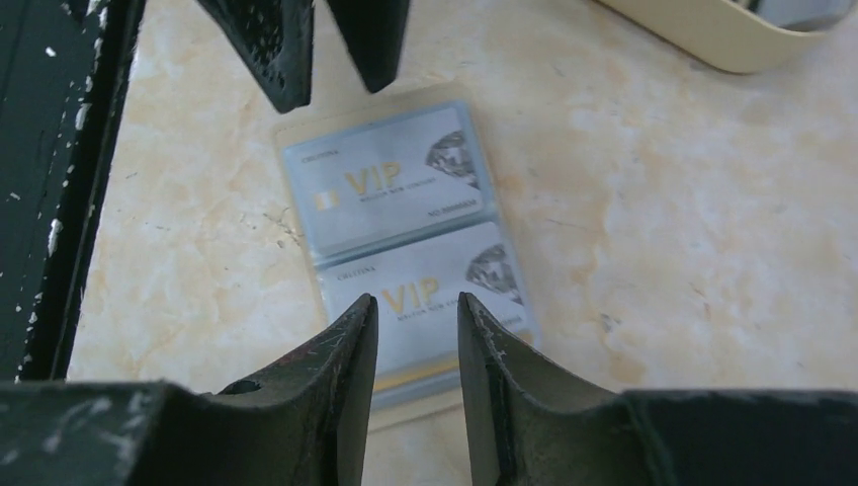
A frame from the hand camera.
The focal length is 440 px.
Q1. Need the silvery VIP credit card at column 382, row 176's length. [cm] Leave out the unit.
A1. 9.5

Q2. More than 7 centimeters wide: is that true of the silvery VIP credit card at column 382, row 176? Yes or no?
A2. No

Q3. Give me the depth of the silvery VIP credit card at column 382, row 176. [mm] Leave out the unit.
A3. 218

